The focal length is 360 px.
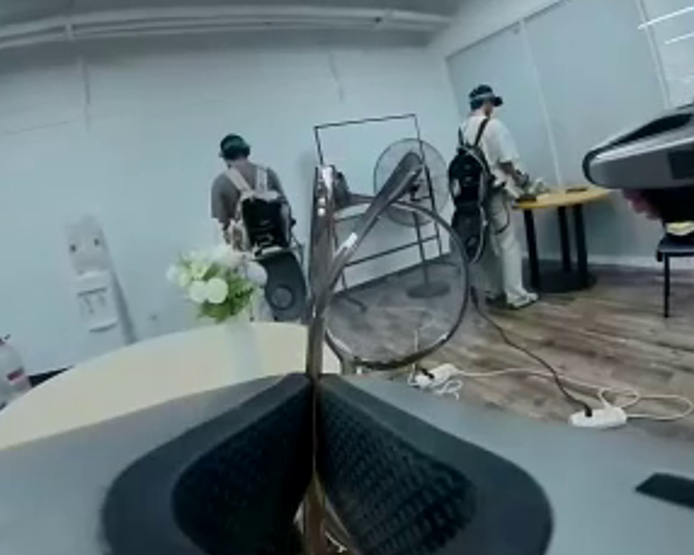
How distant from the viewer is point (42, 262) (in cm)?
231.0

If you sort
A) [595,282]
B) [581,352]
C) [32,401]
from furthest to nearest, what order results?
[595,282] > [581,352] > [32,401]

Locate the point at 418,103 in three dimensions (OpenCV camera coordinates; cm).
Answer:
(83.4, -189.9, 372.6)

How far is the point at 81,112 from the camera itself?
2.257 meters

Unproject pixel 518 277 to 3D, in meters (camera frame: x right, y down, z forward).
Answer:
(1.243, 0.030, 2.611)

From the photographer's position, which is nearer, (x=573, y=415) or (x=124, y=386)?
(x=124, y=386)

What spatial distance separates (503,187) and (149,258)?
2.767 meters

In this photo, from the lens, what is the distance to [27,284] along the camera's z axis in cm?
227.1

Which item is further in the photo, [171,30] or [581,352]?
[171,30]

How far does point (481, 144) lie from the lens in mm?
2406

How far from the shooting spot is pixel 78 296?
2349 millimetres

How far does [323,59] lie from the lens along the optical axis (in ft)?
10.422

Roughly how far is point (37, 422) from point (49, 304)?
229.5 centimetres

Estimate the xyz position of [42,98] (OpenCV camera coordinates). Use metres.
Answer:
(-2.413, -1.327, 2.068)

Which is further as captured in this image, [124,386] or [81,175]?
[81,175]

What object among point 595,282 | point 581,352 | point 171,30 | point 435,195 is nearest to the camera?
point 581,352

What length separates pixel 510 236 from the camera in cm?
252.8

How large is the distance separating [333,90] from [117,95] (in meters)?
2.021

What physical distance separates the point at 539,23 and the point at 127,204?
12.818 feet

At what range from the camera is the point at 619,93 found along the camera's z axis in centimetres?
231.3

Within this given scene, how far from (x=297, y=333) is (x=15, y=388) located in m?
2.624

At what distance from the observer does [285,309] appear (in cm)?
225.8

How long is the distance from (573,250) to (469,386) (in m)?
2.000
